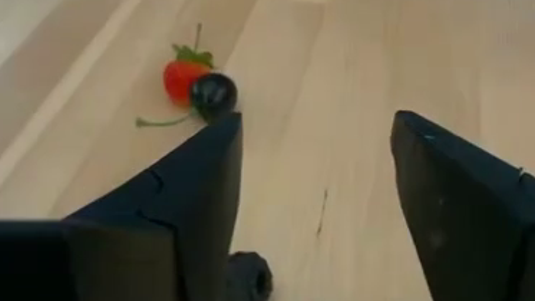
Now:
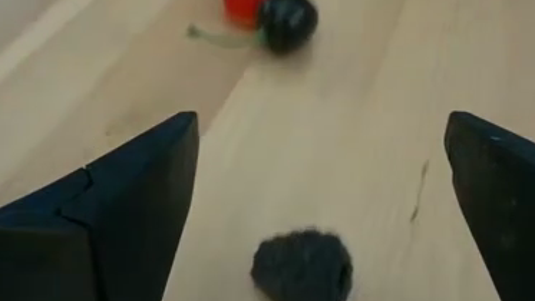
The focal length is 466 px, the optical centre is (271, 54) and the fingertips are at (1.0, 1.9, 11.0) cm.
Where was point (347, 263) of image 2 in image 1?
[266, 272]
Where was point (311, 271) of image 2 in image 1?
[236, 282]
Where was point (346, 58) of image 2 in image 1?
[264, 117]
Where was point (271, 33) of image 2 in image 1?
[201, 111]
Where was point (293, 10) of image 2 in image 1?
[216, 90]
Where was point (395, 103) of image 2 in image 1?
[303, 146]
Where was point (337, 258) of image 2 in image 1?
[255, 270]
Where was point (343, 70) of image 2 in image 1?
[262, 128]
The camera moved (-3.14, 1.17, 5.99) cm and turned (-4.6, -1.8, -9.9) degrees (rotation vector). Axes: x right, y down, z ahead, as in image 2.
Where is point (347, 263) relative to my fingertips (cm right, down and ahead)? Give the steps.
In image 1: (266, 272)
Lens distortion: small
Corrected for the turn = (266, 272) rotated by (4.6, 1.8, 9.9) degrees = (248, 225)
Parallax in x = 248 − 347 = -99 px
Pixels from centre = 248 − 271 = -23 px
Depth = (focal length × move right − pixels from centre × move ahead) / parallax = (466 × (-3.14) − (-23) × 5.99) / (-99) = (-1463.24 − (-137.77)) / (-99) = -1325.47 / (-99) = 13.4 cm
Right of the camera = (x − centre x) × depth / focal length = (347 − 271) × 13.4 / 466 = 2.2 cm
Down from the camera = (y − centre y) × depth / focal length = (263 − 54) × 13.4 / 466 = 6.0 cm
From the fingertips = (right, down, depth) − fingertips = (2.2, 6.0, 13.4) − (1.0, 1.9, 11.0) = (1.2, 4.1, 2.4) cm
Between the fingers? no
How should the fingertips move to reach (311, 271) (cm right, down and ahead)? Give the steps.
In image 1: (236, 282)
Lens distortion: small
Corrected for the turn = (236, 282) rotated by (4.6, 1.8, 9.9) degrees = (218, 229)
Parallax in x = 218 − 311 = -93 px
Pixels from centre = 218 − 271 = -53 px
Depth = (focal length × move right − pixels from centre × move ahead) / parallax = (466 × (-3.14) − (-53) × 5.99) / (-93) = (-1463.24 − (-317.47)) / (-93) = -1145.77 / (-93) = 12.3 cm
Right of the camera = (x − centre x) × depth / focal length = (311 − 271) × 12.3 / 466 = 1.1 cm
Down from the camera = (y − centre y) × depth / focal length = (271 − 54) × 12.3 / 466 = 5.7 cm
From the fingertips = (right, down, depth) − fingertips = (1.1, 5.7, 12.3) − (1.0, 1.9, 11.0) = (0.1, 3.8, 1.3) cm
Between the fingers? no
